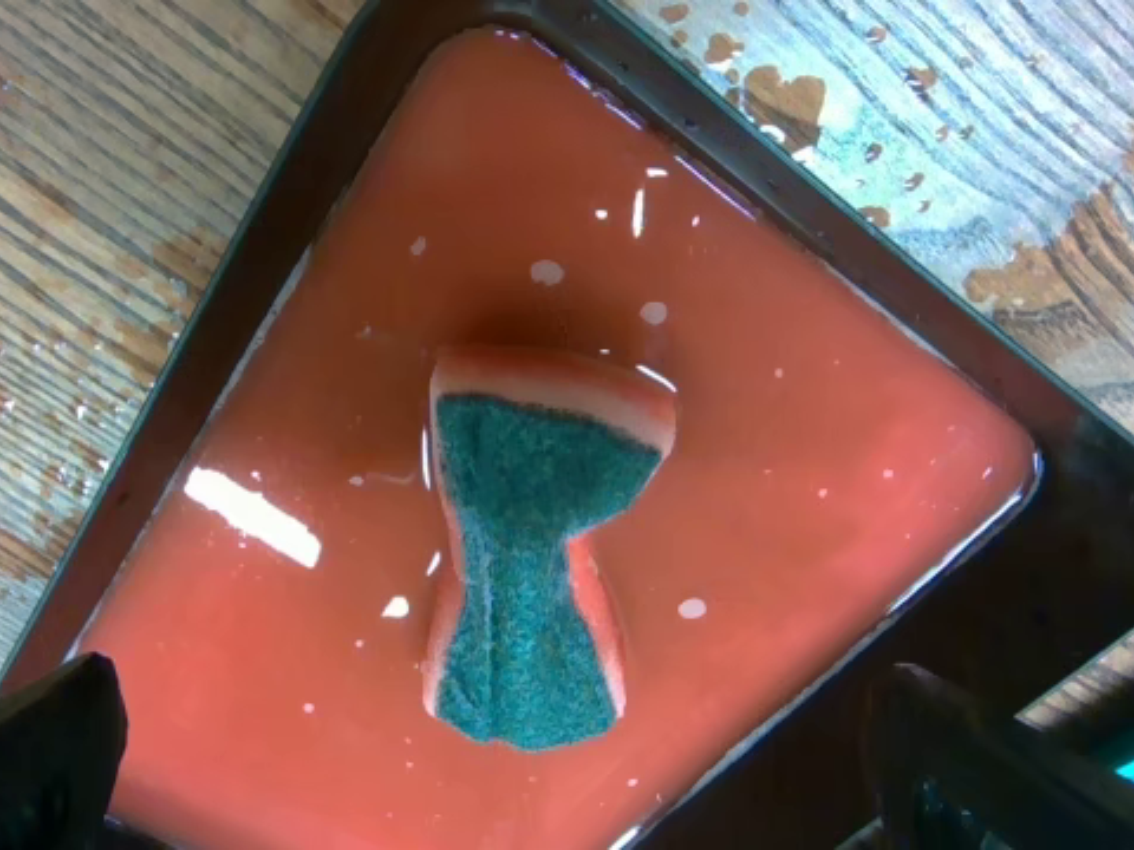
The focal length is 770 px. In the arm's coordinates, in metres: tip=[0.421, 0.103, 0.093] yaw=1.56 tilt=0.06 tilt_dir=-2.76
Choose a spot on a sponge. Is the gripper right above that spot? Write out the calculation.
Sponge: at (554, 426)
Going straight down, the gripper lands at: (500, 464)
Gap right in the picture ≈ 0.010 m
Gap up in the picture ≈ 0.009 m
Picture right, in the arm's axes = (cos(yaw), sin(yaw)) = (cos(1.56), sin(1.56)) = (0.011, 1.000)
Picture up, in the arm's axes = (-sin(yaw), cos(yaw)) = (-1.000, 0.011)
Move = gap right × picture right + gap up × picture up = 0.010 × (0.011, 1.000) + 0.009 × (-1.000, 0.011) = (-0.009, 0.010) m
Goal = tip + move = (0.421, 0.103) + (-0.009, 0.010) = (0.412, 0.113) m
Distance to move = √((-0.009)² + 0.010²) = 0.013 m
Lined up (within 0.02 m)? 0.013 < 0.02, so yes
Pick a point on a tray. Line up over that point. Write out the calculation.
Tray: at (1073, 574)
Going straight down, the gripper lands at: (500, 464)
Gap right in the picture ≈ 0.126 m
Gap up in the picture ≈ -0.025 m
Picture right, in the arm's axes = (cos(yaw), sin(yaw)) = (cos(1.56), sin(1.56)) = (0.011, 1.000)
Picture up, in the arm's axes = (-sin(yaw), cos(yaw)) = (-1.000, 0.011)
Move = gap right × picture right + gap up × picture up = 0.126 × (0.011, 1.000) + (-0.025) × (-1.000, 0.011) = (0.026, 0.126) m
Goal = tip + move = (0.421, 0.103) + (0.026, 0.126) = (0.447, 0.229) m
Distance to move = √(0.026² + 0.126²) = 0.129 m
Lined up to begin with (within 0.02 m)? 0.129 ≥ 0.02, so no
